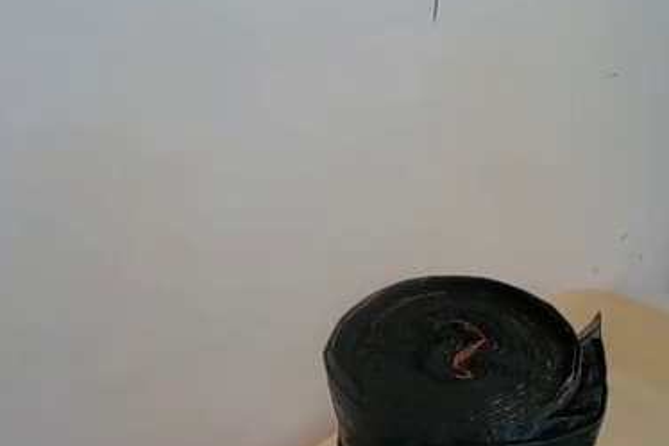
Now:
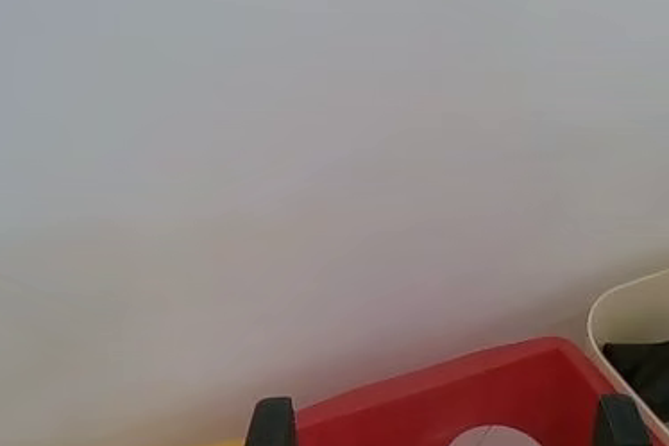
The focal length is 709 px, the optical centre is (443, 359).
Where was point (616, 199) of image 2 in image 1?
[273, 379]
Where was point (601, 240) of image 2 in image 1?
[275, 417]
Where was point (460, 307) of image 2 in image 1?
out of view
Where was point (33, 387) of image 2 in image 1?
out of view
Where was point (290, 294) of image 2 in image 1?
out of view
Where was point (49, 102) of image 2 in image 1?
out of view
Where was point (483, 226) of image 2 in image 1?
out of view
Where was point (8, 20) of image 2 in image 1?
out of view
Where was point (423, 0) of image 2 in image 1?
out of view
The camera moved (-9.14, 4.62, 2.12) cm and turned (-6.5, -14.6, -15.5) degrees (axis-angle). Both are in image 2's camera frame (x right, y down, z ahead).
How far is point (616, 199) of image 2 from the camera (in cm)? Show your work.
In image 1: (273, 379)
Lens distortion: small
With the camera's turn undone = (273, 379) rotated by (6.5, 14.6, 15.5) degrees = (466, 278)
Disparity in x = 466 - 616 = -150 px
Pixels from centre = 466 - 443 = 23 px
Depth = (focal length · move right - pixels from centre · move ahead) / disparity = (709 · (-9.14) - 23 · 2.12) / (-150) = (-6480.26 - 48.76) / (-150) = -6529.02 / (-150) = 43.5 cm
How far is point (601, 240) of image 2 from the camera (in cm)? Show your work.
In image 1: (275, 417)
Lens distortion: small
With the camera's turn undone = (275, 417) rotated by (6.5, 14.6, 15.5) degrees = (458, 315)
Disparity in x = 458 - 601 = -143 px
Pixels from centre = 458 - 443 = 15 px
Depth = (focal length · move right - pixels from centre · move ahead) / disparity = (709 · (-9.14) - 15 · 2.12) / (-143) = (-6480.26 - 31.8) / (-143) = -6512.06 / (-143) = 45.5 cm
